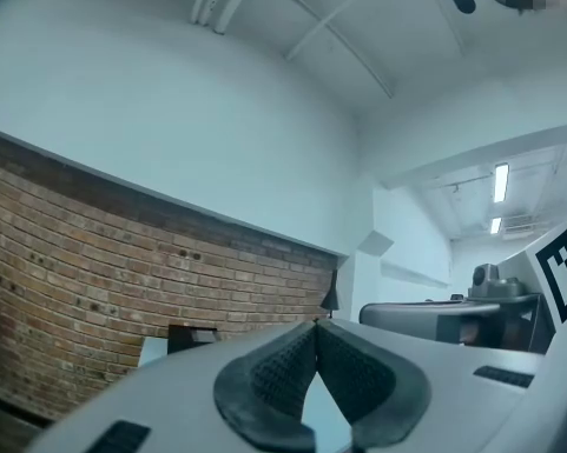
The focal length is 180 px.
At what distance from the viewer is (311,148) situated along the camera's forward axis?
1.315 metres

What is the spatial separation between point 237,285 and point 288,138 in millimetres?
1028

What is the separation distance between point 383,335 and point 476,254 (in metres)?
6.405

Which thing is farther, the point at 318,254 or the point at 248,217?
the point at 318,254

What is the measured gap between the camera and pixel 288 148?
118.6 centimetres

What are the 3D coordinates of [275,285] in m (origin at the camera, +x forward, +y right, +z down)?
(1.115, -0.058, 0.377)

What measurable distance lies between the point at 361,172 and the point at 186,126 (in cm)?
147.9

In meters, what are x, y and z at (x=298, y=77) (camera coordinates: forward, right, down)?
(1.399, 0.094, -1.408)

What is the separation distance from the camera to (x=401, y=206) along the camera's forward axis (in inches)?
83.95

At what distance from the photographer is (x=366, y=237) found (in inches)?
50.12

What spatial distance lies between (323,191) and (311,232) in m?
0.354

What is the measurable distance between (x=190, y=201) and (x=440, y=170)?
5.723ft

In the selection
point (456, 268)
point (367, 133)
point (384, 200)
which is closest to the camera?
point (384, 200)

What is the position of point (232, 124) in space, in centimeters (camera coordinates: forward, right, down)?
(98.5, -31.4, -60.5)

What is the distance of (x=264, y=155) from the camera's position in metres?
1.074

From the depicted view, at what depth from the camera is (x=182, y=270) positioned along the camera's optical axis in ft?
2.810

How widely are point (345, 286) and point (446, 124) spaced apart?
1.588 meters

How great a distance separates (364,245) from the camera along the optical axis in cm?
132.4

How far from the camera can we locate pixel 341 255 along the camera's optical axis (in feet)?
4.497

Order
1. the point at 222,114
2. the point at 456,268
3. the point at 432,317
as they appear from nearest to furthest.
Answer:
the point at 432,317 → the point at 222,114 → the point at 456,268

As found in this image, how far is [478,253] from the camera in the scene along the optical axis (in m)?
3.292

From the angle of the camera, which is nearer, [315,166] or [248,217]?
[248,217]

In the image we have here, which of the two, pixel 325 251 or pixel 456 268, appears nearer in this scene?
pixel 325 251
